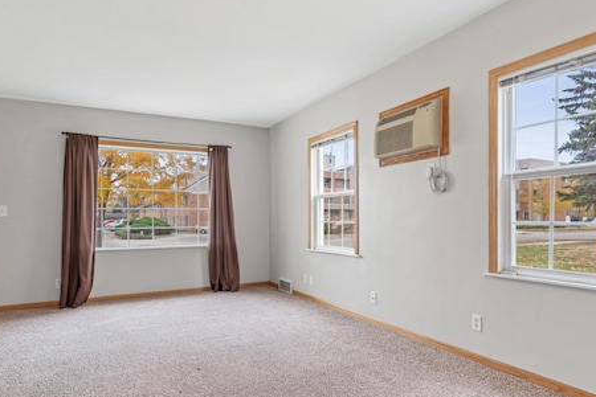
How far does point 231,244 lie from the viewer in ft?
19.0

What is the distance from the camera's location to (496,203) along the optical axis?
2840 millimetres

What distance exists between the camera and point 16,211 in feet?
15.4

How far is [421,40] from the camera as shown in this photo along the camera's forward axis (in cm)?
341

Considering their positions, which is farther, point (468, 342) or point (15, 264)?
point (15, 264)

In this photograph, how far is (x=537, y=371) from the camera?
8.35 feet

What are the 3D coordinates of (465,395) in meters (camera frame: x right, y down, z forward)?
(1.00, 1.18, 2.40)

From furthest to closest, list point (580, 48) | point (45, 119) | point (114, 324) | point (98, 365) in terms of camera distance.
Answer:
point (45, 119) > point (114, 324) > point (98, 365) > point (580, 48)

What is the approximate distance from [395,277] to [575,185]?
1.65 m

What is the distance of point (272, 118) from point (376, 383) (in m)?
4.05

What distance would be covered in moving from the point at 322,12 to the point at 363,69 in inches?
46.7

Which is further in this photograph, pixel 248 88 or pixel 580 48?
pixel 248 88

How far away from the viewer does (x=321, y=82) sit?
4392 mm

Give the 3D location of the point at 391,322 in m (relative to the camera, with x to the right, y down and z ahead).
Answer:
(0.87, 1.16, 3.77)

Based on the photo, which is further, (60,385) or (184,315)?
(184,315)

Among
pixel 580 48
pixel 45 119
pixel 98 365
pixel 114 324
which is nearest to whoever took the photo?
pixel 580 48

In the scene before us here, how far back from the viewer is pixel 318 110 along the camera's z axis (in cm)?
506

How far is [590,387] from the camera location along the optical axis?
228 centimetres

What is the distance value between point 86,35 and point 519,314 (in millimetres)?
3700

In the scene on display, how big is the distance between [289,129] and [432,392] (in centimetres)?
404

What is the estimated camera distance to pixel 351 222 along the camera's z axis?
4467mm

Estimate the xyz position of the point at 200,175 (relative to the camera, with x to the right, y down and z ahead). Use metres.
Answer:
(-1.41, -0.33, 5.93)

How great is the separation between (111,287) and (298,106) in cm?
333
